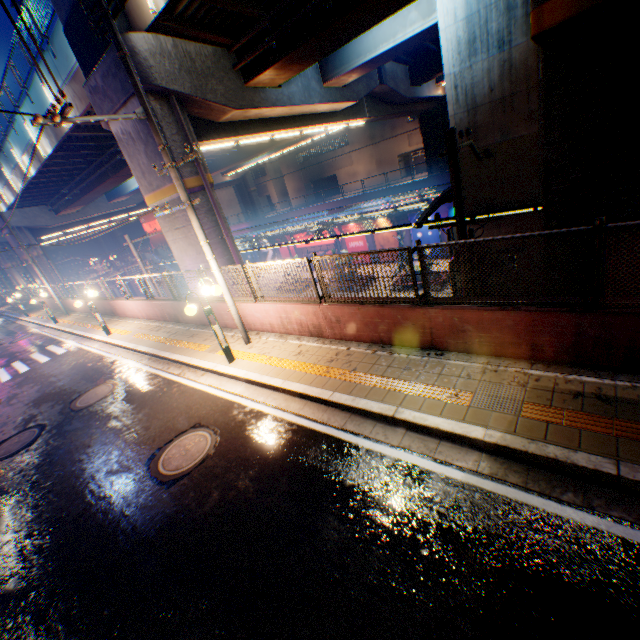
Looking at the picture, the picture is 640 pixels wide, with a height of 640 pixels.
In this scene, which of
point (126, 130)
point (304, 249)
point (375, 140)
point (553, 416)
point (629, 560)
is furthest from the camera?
point (375, 140)

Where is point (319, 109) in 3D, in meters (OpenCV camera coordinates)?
(-0.03, -11.38, 17.30)

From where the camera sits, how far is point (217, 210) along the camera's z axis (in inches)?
491

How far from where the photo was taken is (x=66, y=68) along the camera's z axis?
1345 cm

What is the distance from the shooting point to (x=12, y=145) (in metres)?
21.4

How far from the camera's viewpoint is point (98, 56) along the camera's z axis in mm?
10758

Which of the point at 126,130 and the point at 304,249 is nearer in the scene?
the point at 126,130

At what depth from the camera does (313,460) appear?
5.24m

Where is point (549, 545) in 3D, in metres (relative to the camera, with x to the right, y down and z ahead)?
(2.40, 2.35, 3.34)

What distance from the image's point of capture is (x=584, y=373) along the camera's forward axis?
495cm

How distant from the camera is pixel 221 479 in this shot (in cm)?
544

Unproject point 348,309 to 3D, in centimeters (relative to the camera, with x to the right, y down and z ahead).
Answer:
(66, -24, 745)

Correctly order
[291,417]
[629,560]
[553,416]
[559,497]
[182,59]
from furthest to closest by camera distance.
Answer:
1. [182,59]
2. [291,417]
3. [553,416]
4. [559,497]
5. [629,560]

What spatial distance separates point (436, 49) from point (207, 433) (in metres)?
27.7

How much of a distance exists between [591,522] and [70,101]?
21813 millimetres

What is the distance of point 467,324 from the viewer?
5879mm

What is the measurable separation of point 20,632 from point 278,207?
66982mm

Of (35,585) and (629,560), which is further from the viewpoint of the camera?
(35,585)

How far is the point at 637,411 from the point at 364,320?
459cm

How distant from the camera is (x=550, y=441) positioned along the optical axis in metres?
4.14

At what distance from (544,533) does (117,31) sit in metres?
11.1

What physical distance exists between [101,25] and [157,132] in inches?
99.5
